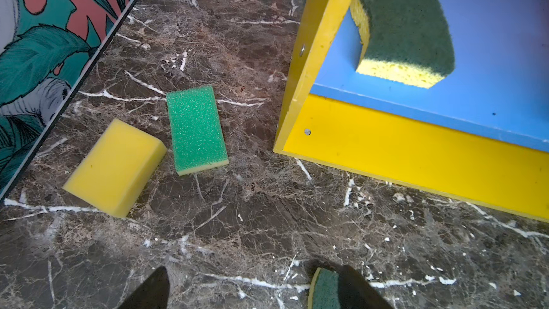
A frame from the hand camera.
[request] Can u tell how long the bright green sponge @ [197, 139] is
(A) 41 centimeters (B) 18 centimeters (C) 27 centimeters (D) 12 centimeters
[reply] (D)
[request] Can you estimate how far the bright green sponge @ [197, 139] is from the yellow foam block @ [109, 179]?
(A) 23 centimeters (B) 11 centimeters
[reply] (B)
[request] Before I do anything, I need to know how wide the bright green sponge @ [197, 139] is.
(A) 4 centimeters (B) 7 centimeters
[reply] (B)
[request] How far does the yellow foam block @ [109, 179] lie from the point of view of this shot?
(A) 50 centimeters (B) 200 centimeters (C) 25 centimeters (D) 100 centimeters
[reply] (C)
[request] Which has more distance from the camera: the bright green sponge @ [197, 139] or the wavy dark-green-on-yellow sponge @ [395, 6]?
(A) the wavy dark-green-on-yellow sponge (B) the bright green sponge
[reply] (B)
